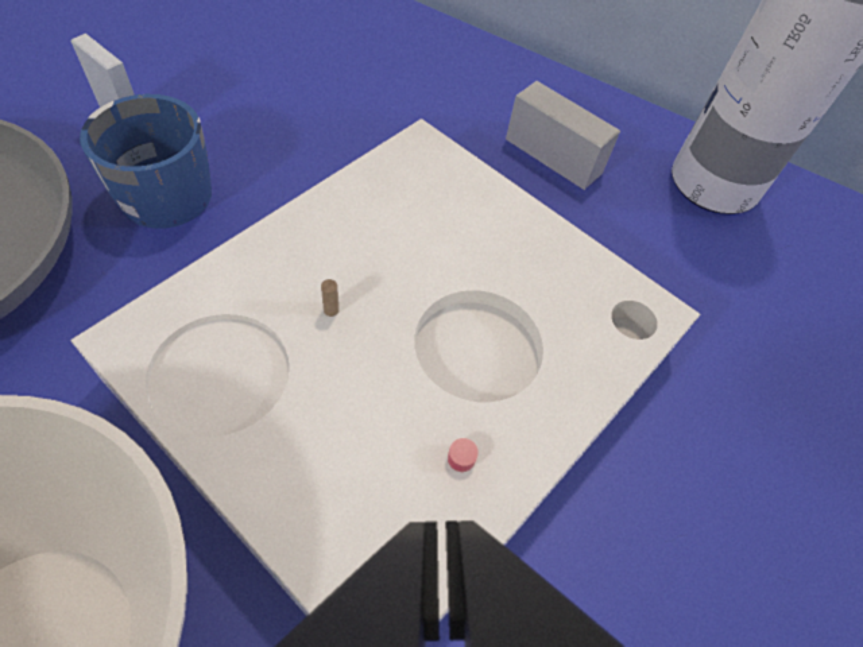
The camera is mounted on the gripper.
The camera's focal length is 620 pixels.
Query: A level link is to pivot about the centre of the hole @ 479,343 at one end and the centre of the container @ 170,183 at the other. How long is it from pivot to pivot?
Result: 19.1 cm
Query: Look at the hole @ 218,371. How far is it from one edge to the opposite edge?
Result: 5.4 cm
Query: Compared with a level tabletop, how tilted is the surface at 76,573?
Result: 0°
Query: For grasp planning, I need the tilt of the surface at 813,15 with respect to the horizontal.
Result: 90°
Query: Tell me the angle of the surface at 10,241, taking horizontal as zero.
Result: 0°
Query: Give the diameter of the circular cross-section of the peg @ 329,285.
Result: 0.7 cm
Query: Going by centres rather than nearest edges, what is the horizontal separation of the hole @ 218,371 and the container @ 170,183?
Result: 13.5 cm
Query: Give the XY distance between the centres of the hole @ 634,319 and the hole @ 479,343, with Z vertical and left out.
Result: 7.1 cm
